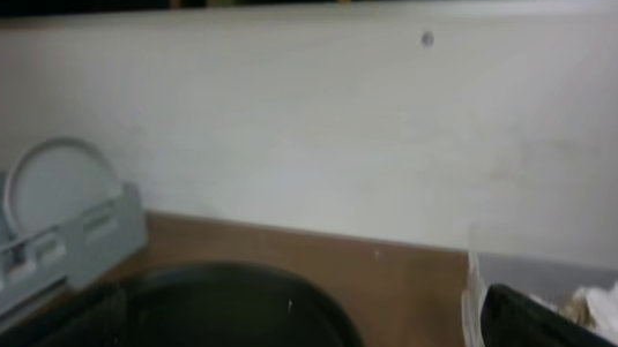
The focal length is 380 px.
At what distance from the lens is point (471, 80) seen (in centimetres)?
55.5

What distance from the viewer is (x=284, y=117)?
2.107 feet

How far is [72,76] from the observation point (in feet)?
2.377

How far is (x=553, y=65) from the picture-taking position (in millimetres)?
523

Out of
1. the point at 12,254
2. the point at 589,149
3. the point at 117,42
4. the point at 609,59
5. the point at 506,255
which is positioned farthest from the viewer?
the point at 117,42

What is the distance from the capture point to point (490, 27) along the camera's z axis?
1.731ft

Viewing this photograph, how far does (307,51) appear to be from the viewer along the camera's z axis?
0.600m

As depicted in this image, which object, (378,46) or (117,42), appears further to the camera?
(117,42)

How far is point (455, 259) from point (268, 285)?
0.294 m

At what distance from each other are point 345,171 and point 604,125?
0.378m

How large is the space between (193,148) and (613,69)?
667 millimetres

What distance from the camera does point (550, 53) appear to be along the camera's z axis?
20.44 inches

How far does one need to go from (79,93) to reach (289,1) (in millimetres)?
462

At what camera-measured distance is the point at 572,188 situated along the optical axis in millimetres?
566

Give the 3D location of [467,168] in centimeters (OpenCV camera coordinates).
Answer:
(24.9, -0.7, 59.4)

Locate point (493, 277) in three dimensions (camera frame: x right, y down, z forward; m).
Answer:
(0.256, 0.144, 0.526)

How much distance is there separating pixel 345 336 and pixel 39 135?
76.9 cm

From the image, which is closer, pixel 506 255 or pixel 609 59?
pixel 609 59

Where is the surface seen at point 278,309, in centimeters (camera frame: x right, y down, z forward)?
(-3.7, 16.7, 46.4)

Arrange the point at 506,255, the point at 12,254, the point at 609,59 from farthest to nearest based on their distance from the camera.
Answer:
the point at 506,255 > the point at 609,59 > the point at 12,254

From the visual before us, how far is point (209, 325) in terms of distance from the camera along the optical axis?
0.437m

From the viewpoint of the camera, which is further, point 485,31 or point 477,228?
point 477,228

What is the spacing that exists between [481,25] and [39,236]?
0.652 metres
